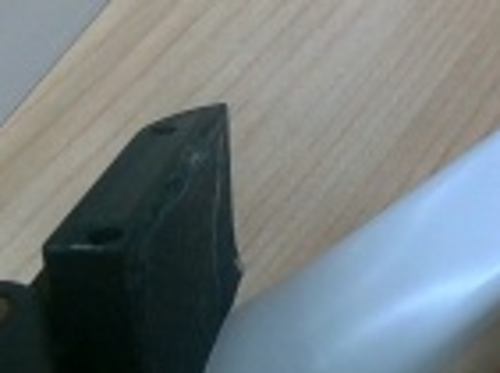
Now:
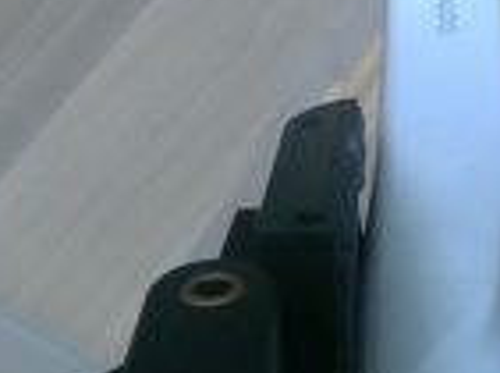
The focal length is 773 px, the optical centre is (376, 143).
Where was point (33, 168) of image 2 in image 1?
out of view
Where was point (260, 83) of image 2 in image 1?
out of view
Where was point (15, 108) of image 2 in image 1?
out of view
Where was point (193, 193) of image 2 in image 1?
out of view
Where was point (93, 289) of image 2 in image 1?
out of view
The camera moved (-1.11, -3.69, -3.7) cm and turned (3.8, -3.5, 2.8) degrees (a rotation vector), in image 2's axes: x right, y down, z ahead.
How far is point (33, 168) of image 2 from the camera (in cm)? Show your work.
Same point in image 1: out of view, so can't triangulate
Depth ~ 20.1 cm
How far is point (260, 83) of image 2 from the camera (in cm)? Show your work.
Same point in image 1: out of view, so can't triangulate
Depth ~ 21.1 cm
